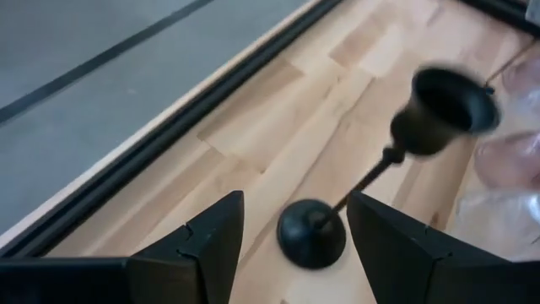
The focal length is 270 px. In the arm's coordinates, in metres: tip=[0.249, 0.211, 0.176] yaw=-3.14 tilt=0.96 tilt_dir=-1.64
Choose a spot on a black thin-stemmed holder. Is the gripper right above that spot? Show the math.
Black thin-stemmed holder: pixel (449, 111)
Going straight down, the gripper lands at: (265, 281)
Offset right in the picture ≈ 0.056 m
Offset up in the picture ≈ 0.028 m
Picture right, in the arm's axes = (cos(yaw), sin(yaw)) = (cos(-3.14), sin(-3.14)) = (-1.000, -0.002)
Picture up, in the arm's axes = (-sin(yaw), cos(yaw)) = (0.002, -1.000)
Move = offset right × picture right + offset up × picture up = 0.056 × (-1.000, -0.002) + 0.028 × (0.002, -1.000) = (-0.056, -0.028) m
New position = tip + move = (0.249, 0.211) + (-0.056, -0.028) = (0.193, 0.183) m
Length of the move = √((-0.056)² + (-0.028)²) = 0.063 m
Lined up (within 0.02 m)? 0.063 ≥ 0.02, so no
